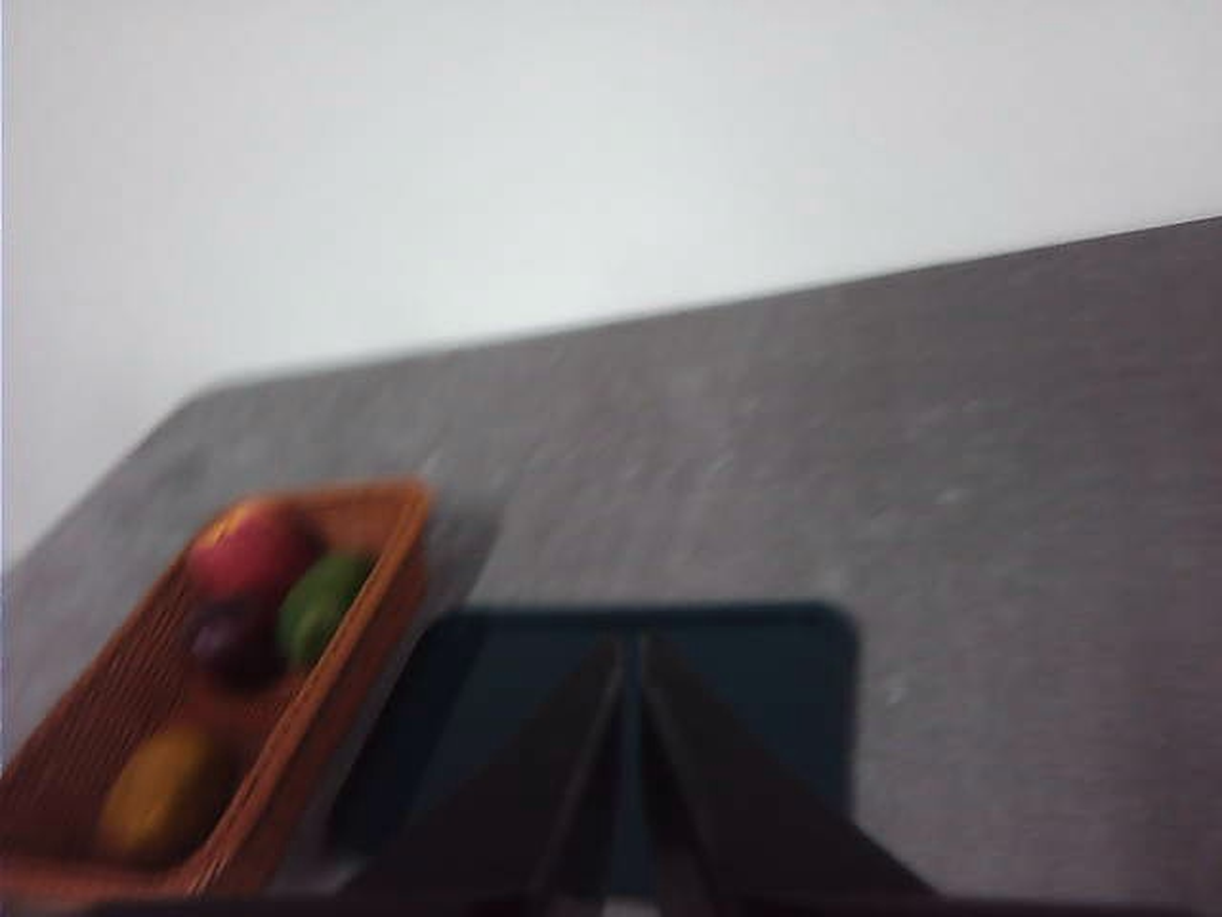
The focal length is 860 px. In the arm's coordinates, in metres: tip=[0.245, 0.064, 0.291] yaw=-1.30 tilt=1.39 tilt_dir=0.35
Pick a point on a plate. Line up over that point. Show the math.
Plate: pixel (766, 669)
Where the gripper would land: below the image
Gap right in the image ~ -0.022 m
Gap up in the image ~ 0.228 m
Image right, in the arm's axes = (cos(yaw), sin(yaw)) = (cos(-1.30), sin(-1.30)) = (0.267, -0.964)
Image up, in the arm's axes = (-sin(yaw), cos(yaw)) = (0.964, 0.267)
Move = gap right * image right + gap up * image up = -0.022 * (0.267, -0.964) + 0.228 * (0.964, 0.267) = (0.214, 0.082) m
Target = tip + move = (0.245, 0.064) + (0.214, 0.082) = (0.459, 0.146) m
Length of the move = sqrt(0.214**2 + 0.082**2) = 0.229 m
Lined up to begin with (within 0.02 m)? 0.229 >= 0.02, so no
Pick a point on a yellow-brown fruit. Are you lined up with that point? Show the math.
Yellow-brown fruit: pixel (329, 606)
Where the gripper would land: below the image
Gap right in the image ~ -0.263 m
Gap up in the image ~ 0.300 m
Image right, in the arm's axes = (cos(yaw), sin(yaw)) = (cos(-1.30), sin(-1.30)) = (0.267, -0.964)
Image up, in the arm's axes = (-sin(yaw), cos(yaw)) = (0.964, 0.267)
Move = gap right * image right + gap up * image up = -0.263 * (0.267, -0.964) + 0.300 * (0.964, 0.267) = (0.219, 0.334) m
Target = tip + move = (0.245, 0.064) + (0.219, 0.334) = (0.464, 0.398) m
Length of the move = sqrt(0.219**2 + 0.334**2) = 0.399 m
Lined up (within 0.02 m)? 0.399 >= 0.02, so no
